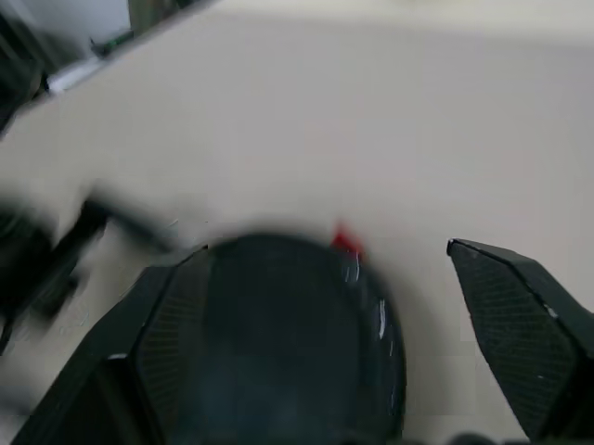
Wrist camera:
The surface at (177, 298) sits 7.7 cm from the camera.
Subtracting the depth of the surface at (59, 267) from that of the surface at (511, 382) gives -12.8 cm.
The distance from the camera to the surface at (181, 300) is 8.0 cm.
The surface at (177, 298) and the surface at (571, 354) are 7.3 cm apart.
